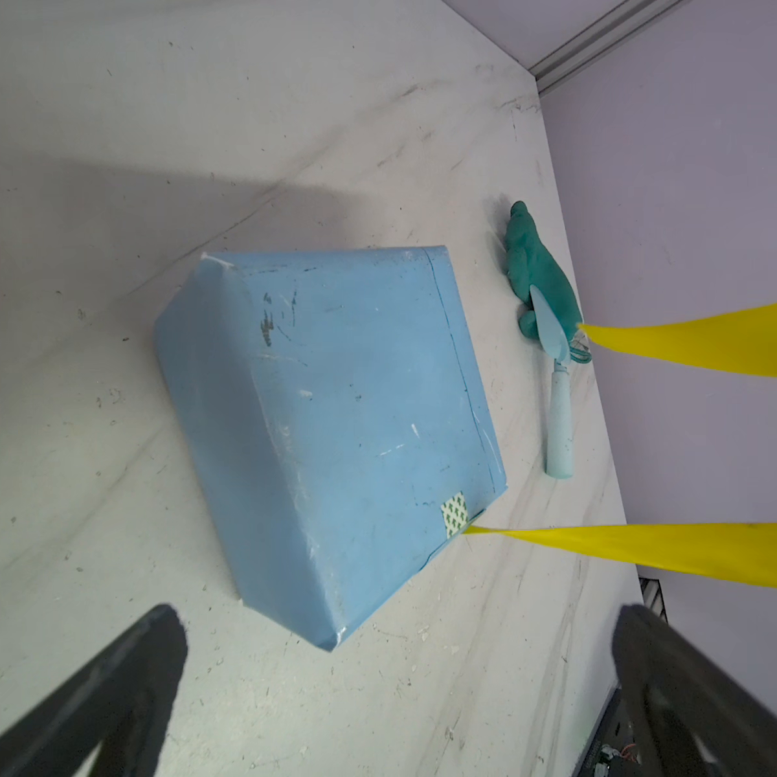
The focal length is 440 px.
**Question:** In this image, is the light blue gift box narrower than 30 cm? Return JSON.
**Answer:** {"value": true}

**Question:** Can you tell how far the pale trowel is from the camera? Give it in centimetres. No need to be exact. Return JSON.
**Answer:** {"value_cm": 45}

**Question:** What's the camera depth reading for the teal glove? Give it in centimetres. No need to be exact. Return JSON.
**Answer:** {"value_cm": 50}

